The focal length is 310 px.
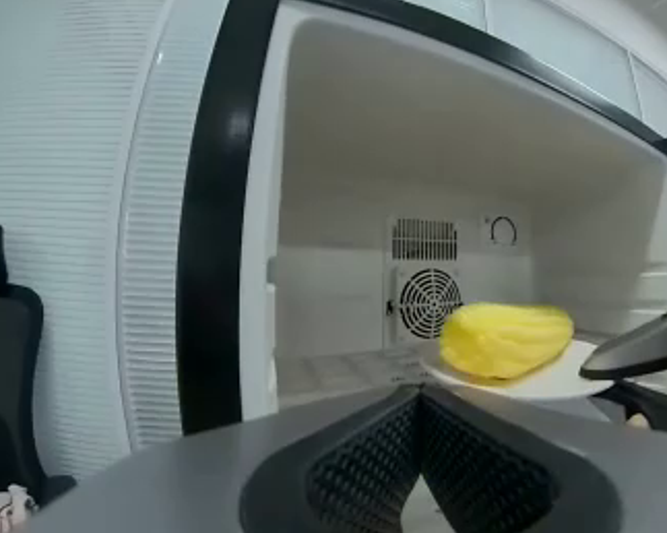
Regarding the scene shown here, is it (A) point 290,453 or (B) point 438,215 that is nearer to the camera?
(A) point 290,453

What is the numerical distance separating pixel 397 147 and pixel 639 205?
0.861 ft

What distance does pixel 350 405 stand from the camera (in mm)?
96

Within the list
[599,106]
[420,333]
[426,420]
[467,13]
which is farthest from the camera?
[467,13]

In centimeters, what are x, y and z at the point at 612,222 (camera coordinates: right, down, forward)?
(29.8, -4.4, 24.8)

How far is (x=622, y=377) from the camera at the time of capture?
12.3 centimetres

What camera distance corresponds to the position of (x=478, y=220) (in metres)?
0.357

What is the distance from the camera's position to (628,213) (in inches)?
8.95

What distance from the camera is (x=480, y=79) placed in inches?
5.31

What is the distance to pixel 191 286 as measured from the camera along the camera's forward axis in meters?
0.102

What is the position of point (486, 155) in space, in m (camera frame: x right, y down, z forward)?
(0.125, -0.093, 0.228)

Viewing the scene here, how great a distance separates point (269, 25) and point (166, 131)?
0.787 metres

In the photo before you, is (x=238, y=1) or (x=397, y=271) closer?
(x=238, y=1)

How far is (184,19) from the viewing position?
0.733 meters

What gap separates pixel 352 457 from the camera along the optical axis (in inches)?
3.03

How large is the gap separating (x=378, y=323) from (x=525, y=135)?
0.757 feet

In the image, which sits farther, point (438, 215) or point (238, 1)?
point (438, 215)

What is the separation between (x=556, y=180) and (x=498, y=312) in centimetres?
19.3

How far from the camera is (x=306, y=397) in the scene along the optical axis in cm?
20.3

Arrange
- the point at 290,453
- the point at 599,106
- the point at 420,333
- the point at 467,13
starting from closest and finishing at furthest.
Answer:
the point at 290,453, the point at 599,106, the point at 420,333, the point at 467,13

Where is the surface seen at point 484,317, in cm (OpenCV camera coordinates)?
(9.5, 3.5, 18.4)

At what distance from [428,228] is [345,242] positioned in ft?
0.327
